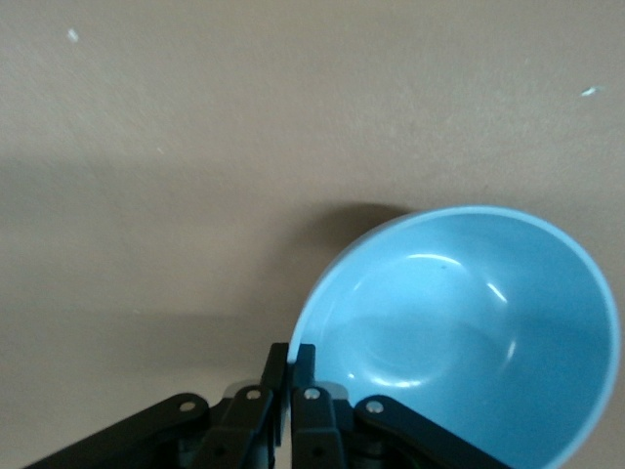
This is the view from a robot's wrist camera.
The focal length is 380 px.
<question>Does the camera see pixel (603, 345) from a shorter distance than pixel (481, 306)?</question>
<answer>Yes.</answer>
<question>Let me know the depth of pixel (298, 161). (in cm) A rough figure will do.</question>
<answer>17 centimetres.</answer>
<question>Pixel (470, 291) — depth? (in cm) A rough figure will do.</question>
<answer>17 centimetres.</answer>
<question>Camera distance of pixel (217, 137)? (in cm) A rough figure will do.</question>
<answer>17 centimetres.</answer>
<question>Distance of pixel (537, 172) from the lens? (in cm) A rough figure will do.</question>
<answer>18 centimetres.</answer>
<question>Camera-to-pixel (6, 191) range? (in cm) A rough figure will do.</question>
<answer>16 centimetres.</answer>
